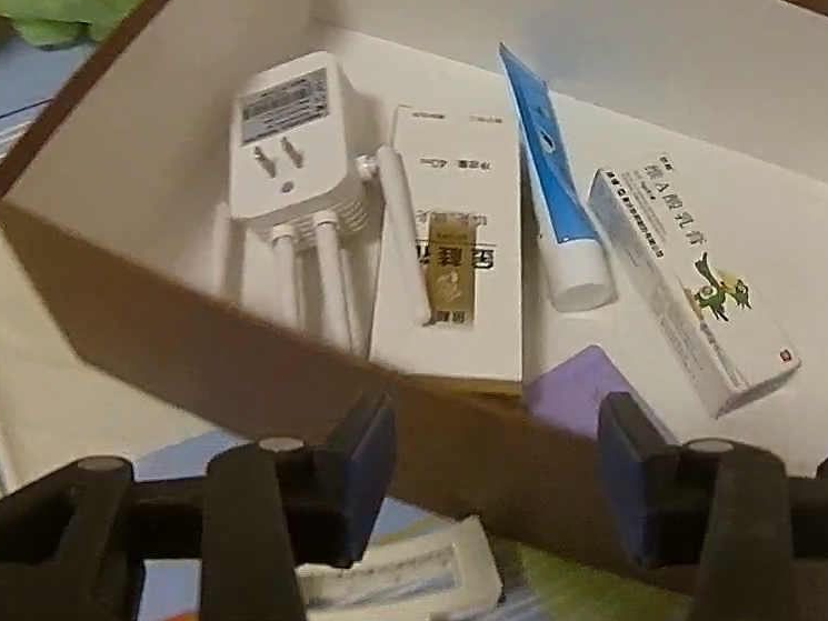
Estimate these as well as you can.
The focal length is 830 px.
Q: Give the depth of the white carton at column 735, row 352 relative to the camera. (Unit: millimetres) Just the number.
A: 336
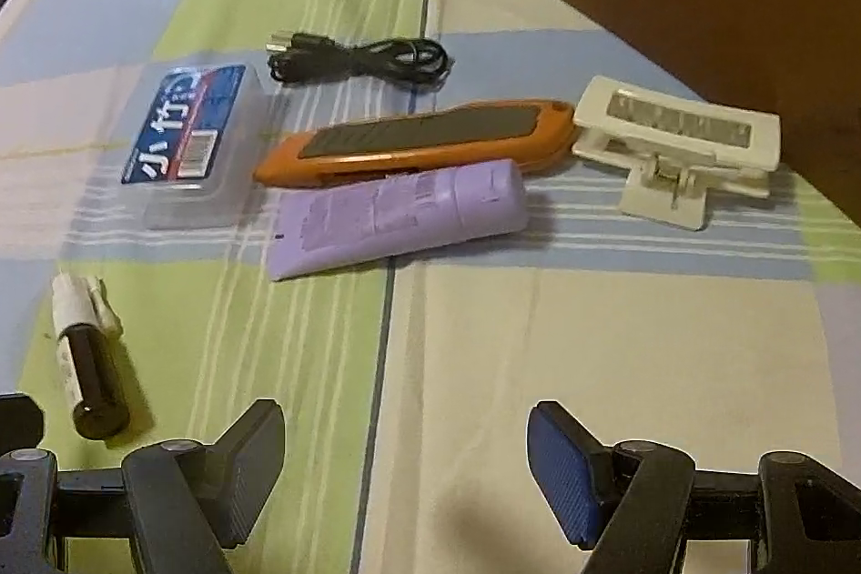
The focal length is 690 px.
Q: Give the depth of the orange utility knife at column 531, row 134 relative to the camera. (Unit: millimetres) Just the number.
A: 276
